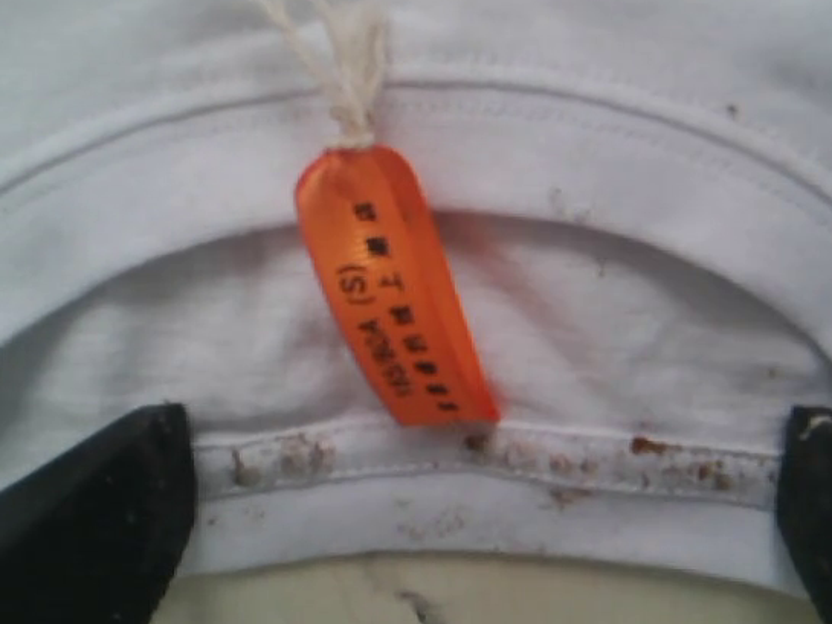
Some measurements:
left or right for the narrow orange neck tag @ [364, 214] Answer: left
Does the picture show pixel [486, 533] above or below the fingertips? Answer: below
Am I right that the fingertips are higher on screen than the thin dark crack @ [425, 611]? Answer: yes
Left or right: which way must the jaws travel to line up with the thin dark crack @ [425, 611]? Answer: left
